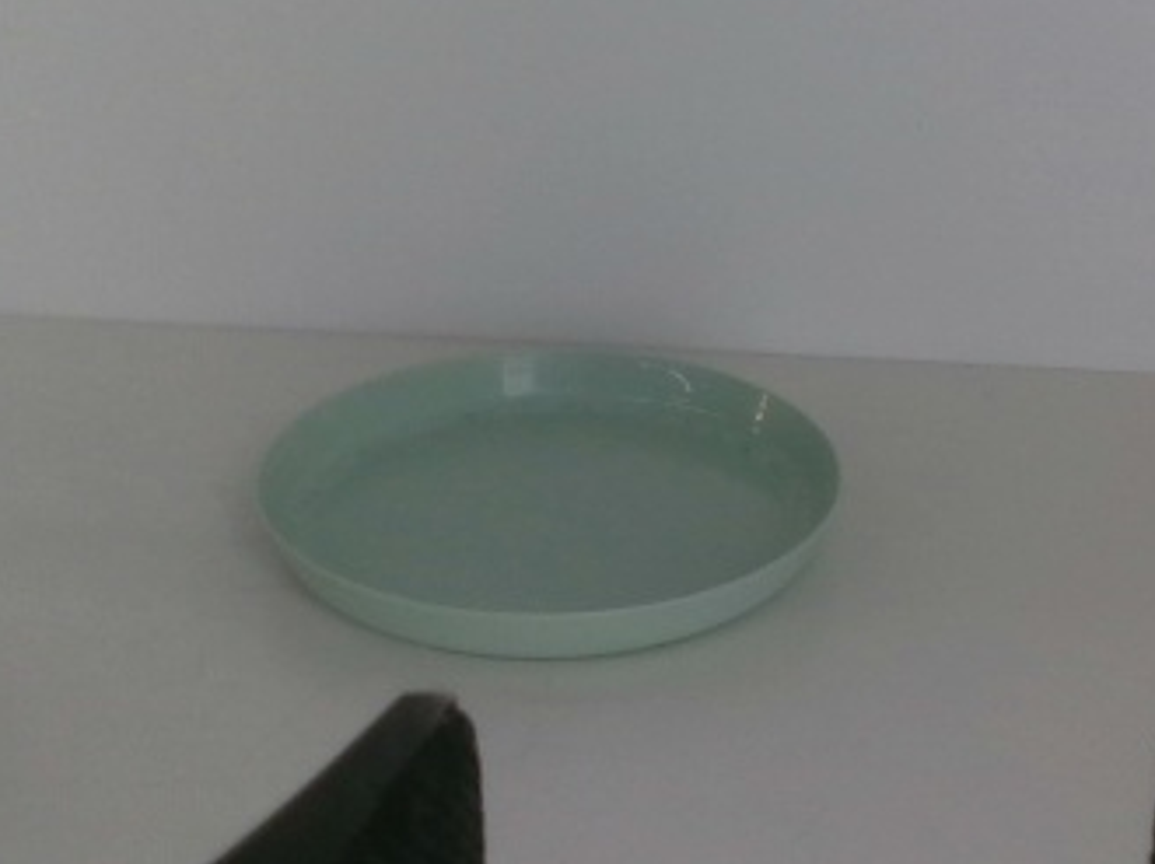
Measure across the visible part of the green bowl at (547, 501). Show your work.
Physical size ≈ 18.1 cm
Opposite edges: (260, 503), (831, 503)
Size in pixels = 831 - 260 = 571 px
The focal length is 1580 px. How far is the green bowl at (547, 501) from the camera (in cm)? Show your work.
Depth = focal length * physical size / size in pixels = 1580 * 18.1 / 571 = 50.1 cm
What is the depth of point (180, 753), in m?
0.399
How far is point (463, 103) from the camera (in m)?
0.617
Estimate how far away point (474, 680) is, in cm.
43.4
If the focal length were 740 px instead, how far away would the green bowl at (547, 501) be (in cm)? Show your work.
Depth = focal length * physical size / size in pixels = 740 * 18.1 / 571 = 23.5 cm
